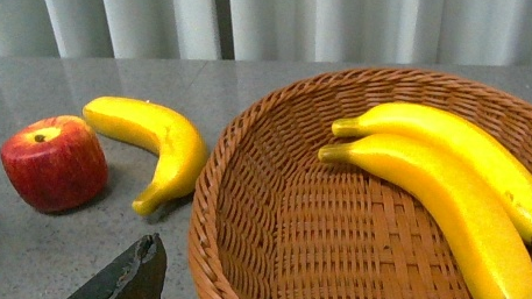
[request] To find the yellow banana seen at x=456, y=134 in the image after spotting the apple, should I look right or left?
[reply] right
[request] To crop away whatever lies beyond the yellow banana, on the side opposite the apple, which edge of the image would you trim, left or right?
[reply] right
